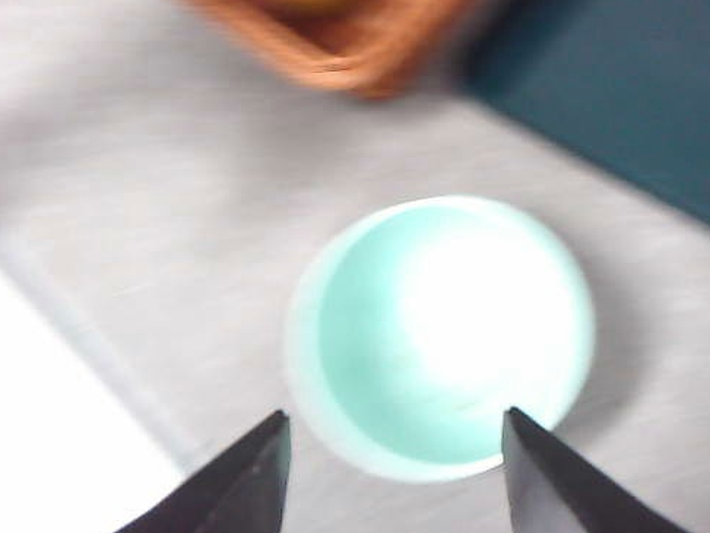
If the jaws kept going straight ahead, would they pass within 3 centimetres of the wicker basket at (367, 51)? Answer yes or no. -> no
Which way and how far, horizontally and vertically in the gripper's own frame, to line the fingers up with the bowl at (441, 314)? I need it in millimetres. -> Shift 24 millimetres right and 68 millimetres down.
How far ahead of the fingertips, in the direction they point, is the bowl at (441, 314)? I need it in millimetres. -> Roughly 198 millimetres ahead of the tips.
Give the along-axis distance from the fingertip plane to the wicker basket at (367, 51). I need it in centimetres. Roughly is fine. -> That'd be 24 centimetres.
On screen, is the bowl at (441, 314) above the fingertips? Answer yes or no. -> Yes.
